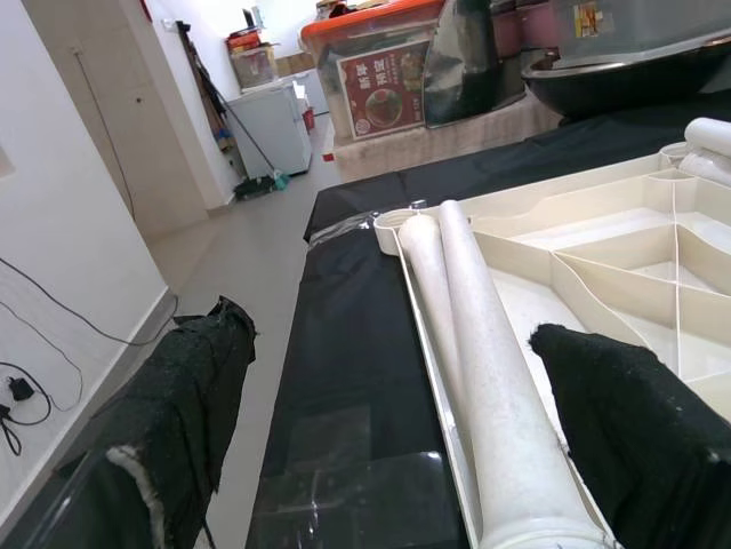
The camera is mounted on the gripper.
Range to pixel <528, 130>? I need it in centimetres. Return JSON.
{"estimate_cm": 110}
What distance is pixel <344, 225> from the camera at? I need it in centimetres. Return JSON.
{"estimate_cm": 63}
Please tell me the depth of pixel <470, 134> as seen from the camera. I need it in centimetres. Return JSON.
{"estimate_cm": 112}
